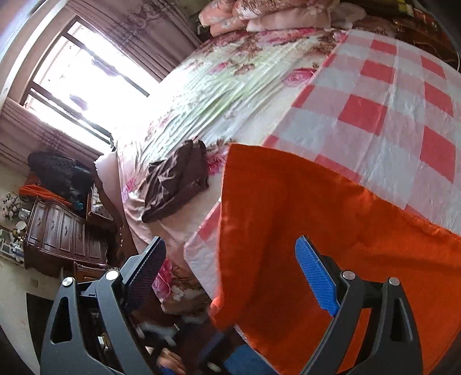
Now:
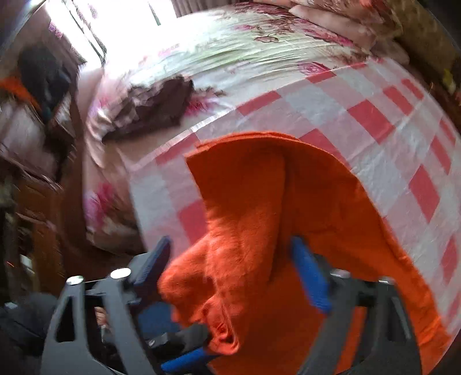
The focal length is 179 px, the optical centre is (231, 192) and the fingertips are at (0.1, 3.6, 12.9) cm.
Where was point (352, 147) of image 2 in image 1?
[355, 155]
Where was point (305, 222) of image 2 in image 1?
[334, 242]
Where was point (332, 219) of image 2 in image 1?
[355, 231]
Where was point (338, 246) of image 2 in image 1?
[366, 252]
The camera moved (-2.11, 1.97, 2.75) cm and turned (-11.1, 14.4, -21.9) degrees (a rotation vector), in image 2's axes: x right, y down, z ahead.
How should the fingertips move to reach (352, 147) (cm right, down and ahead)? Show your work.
Same point in image 1: (355, 155)
Lens distortion: large, but it mostly cancels out here
With the camera's turn undone = (355, 155) rotated by (11.1, -14.4, 21.9) degrees = (311, 163)
Disparity in x = 311 − 352 = -41 px
Pixels from centre = 311 − 231 = 80 px
Depth = (focal length × move right − pixels from centre × move ahead) / disparity = (179 × (-2.11) − 80 × 2.75) / (-41) = (-377.69 − 220) / (-41) = -597.69 / (-41) = 14.6 cm
Right of the camera ≈ 12.2 cm
Down from the camera ≈ -4.5 cm
Offset = (right, down, depth) − fingertips = (12.2, -4.5, 14.6) − (0.1, 3.6, 12.9) = (12.1, -8.1, 1.7) cm
Is that point where the fingertips would close? no
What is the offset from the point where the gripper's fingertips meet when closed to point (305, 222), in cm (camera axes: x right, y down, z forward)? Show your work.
Same point in image 1: (334, 242)
Lens distortion: too large to triangulate
Depth by eye ≈ 12.3 cm
Right of the camera ≈ 5.5 cm
Down from the camera ≈ 2.3 cm
Offset = (right, down, depth) − fingertips = (5.5, 2.3, 12.3) − (0.1, 3.6, 12.9) = (5.4, -1.3, -0.6) cm
Is that point where the fingertips would close? no
